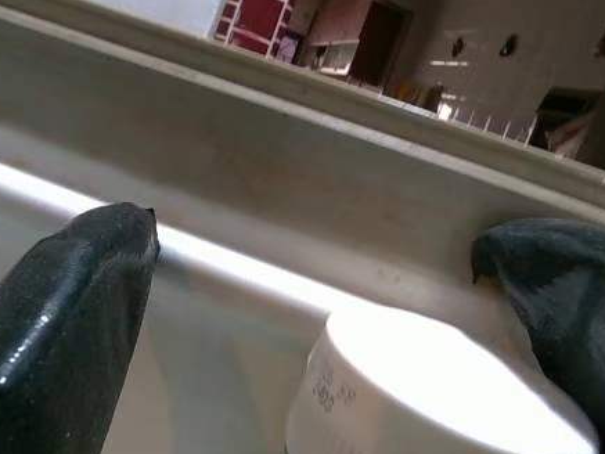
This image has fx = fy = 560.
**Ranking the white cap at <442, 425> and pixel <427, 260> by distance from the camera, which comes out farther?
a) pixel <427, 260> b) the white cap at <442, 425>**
a) pixel <427, 260>

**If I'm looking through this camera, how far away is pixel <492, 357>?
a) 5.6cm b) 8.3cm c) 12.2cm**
b) 8.3cm

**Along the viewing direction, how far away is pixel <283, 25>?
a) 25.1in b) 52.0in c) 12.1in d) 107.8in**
a) 25.1in

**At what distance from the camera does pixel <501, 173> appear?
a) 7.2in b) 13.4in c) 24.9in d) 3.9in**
d) 3.9in

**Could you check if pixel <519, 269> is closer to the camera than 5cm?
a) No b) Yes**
a) No

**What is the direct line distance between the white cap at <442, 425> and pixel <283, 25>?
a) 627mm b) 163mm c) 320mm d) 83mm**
a) 627mm

